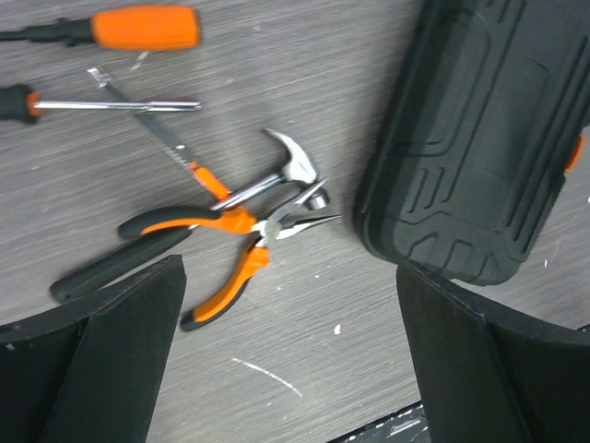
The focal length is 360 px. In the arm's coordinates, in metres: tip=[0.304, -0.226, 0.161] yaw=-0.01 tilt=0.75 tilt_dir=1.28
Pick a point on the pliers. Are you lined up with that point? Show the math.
Pliers: at (234, 221)
Spot straight below the gripper: (249, 219)
Gap right in the picture ≈ -0.011 m
Gap up in the picture ≈ 0.000 m
Picture right, in the arm's axes = (cos(yaw), sin(yaw)) = (cos(-0.01), sin(-0.01)) = (1.000, -0.010)
Picture up, in the arm's axes = (-sin(yaw), cos(yaw)) = (0.010, 1.000)
Move = gap right × picture right + gap up × picture up = -0.011 × (1.000, -0.010) + 0.000 × (0.010, 1.000) = (-0.011, 0.000) m
Goal = tip + move = (0.304, -0.226) + (-0.011, 0.000) = (0.293, -0.226) m
Length of the move = √((-0.011)² + 0.000²) = 0.011 m
Lined up (within 0.02 m)? 0.011 < 0.02, so yes
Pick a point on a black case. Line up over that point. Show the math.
Black case: at (486, 117)
Spot straight below the gripper: (249, 219)
Gap right in the picture ≈ 0.157 m
Gap up in the picture ≈ 0.075 m
Picture right, in the arm's axes = (cos(yaw), sin(yaw)) = (cos(-0.01), sin(-0.01)) = (1.000, -0.010)
Picture up, in the arm's axes = (-sin(yaw), cos(yaw)) = (0.010, 1.000)
Move = gap right × picture right + gap up × picture up = 0.157 × (1.000, -0.010) + 0.075 × (0.010, 1.000) = (0.158, 0.073) m
Goal = tip + move = (0.304, -0.226) + (0.158, 0.073) = (0.462, -0.153) m
Length of the move = √(0.158² + 0.073²) = 0.174 m
Lined up before moving (within 0.02 m)? 0.174 ≥ 0.02, so no
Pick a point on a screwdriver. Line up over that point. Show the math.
Screwdriver: at (132, 28)
Spot straight below the gripper: (249, 219)
Gap right in the picture ≈ -0.073 m
Gap up in the picture ≈ 0.123 m
Picture right, in the arm's axes = (cos(yaw), sin(yaw)) = (cos(-0.01), sin(-0.01)) = (1.000, -0.010)
Picture up, in the arm's axes = (-sin(yaw), cos(yaw)) = (0.010, 1.000)
Move = gap right × picture right + gap up × picture up = -0.073 × (1.000, -0.010) + 0.123 × (0.010, 1.000) = (-0.072, 0.124) m
Goal = tip + move = (0.304, -0.226) + (-0.072, 0.124) = (0.232, -0.102) m
Length of the move = √((-0.072)² + 0.124²) = 0.143 m
Lined up before moving (within 0.02 m)? 0.143 ≥ 0.02, so no
